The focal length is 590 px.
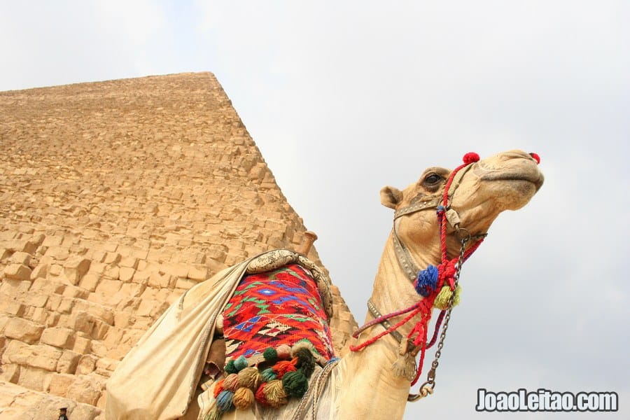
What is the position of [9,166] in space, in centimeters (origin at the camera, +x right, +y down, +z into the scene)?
(-935, -134, 1817)

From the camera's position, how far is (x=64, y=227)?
10492 mm

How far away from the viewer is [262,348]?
242 centimetres

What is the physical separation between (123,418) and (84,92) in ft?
91.9

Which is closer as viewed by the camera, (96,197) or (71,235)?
(71,235)

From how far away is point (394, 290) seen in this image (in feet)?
6.46

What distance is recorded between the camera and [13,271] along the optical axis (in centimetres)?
754

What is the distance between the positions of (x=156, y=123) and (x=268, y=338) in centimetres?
1916

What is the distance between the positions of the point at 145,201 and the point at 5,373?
25.8 ft

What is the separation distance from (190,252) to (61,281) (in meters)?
1.87

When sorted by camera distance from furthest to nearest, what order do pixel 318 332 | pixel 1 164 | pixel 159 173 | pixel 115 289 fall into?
pixel 1 164 → pixel 159 173 → pixel 115 289 → pixel 318 332

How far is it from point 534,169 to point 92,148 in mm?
18889

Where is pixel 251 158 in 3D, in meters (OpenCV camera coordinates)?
(-1.62, -1.31, 15.16)

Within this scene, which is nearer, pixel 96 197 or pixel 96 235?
pixel 96 235

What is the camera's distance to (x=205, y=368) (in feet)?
8.52

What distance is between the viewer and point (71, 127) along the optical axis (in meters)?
22.4

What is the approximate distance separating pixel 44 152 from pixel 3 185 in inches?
154

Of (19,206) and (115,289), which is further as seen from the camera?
(19,206)

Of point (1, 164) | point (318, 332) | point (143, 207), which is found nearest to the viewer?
point (318, 332)

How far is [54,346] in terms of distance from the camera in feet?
19.9

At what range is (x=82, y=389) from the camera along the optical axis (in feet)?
17.0

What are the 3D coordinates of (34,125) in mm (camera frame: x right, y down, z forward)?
(-11222, -3377, 23781)

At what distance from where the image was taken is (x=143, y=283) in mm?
8039
